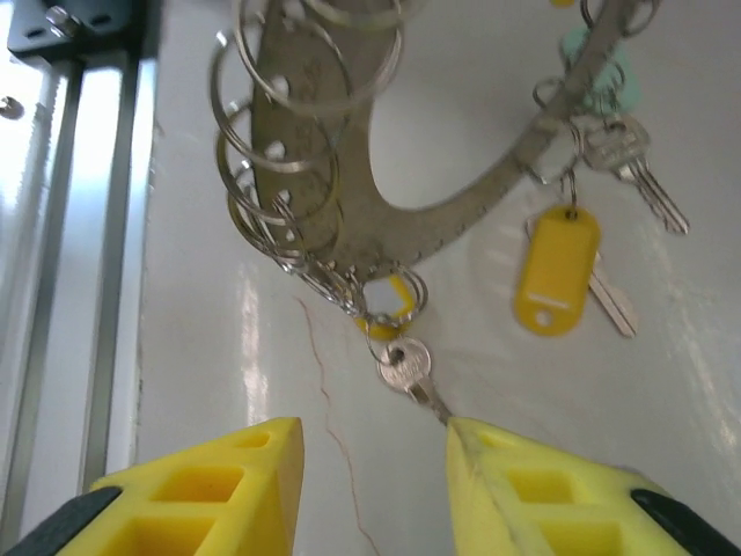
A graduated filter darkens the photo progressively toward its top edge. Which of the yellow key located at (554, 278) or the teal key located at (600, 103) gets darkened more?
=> The teal key.
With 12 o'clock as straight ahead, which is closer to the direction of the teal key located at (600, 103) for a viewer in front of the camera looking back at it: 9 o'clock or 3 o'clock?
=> 9 o'clock.
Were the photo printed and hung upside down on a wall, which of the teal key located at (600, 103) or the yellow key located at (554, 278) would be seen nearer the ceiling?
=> The yellow key.
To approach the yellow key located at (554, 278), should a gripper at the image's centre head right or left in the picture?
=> Right.
